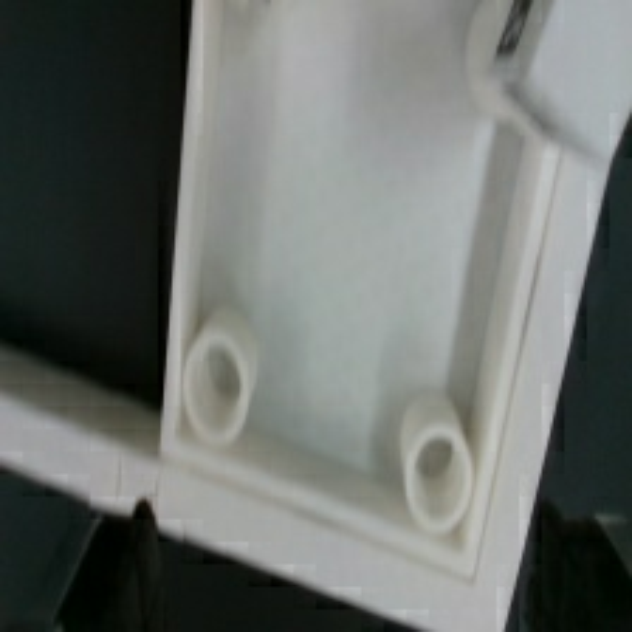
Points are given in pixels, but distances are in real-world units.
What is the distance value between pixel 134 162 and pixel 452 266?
168 millimetres

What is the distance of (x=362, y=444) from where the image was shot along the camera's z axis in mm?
249

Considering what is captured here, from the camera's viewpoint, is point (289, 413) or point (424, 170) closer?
point (424, 170)

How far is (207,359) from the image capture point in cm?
24.2

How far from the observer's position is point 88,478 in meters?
0.23

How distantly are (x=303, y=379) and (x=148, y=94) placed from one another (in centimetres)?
11.5

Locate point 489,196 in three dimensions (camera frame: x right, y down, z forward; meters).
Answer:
(0.085, -0.033, 0.226)

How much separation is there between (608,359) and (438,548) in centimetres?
10.8

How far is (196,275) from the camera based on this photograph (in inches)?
9.00

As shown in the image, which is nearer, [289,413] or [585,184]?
[585,184]

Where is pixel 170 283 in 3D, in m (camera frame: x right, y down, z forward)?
(-0.081, -0.008, 0.241)

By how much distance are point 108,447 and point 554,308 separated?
0.722 feet

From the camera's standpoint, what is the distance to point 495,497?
0.22 meters

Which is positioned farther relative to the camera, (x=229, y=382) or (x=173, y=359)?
(x=229, y=382)

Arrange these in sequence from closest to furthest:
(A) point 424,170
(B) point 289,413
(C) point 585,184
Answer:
(C) point 585,184 → (A) point 424,170 → (B) point 289,413

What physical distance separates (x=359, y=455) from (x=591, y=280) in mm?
132

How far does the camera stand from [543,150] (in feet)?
0.66

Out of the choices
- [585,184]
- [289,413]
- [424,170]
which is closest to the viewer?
[585,184]

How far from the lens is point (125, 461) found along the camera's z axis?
0.23m

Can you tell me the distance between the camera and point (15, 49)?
0.741ft

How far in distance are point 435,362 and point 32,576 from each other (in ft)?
0.82

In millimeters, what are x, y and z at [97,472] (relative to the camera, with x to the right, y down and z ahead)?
(-114, 46, 229)

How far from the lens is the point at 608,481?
0.25 meters
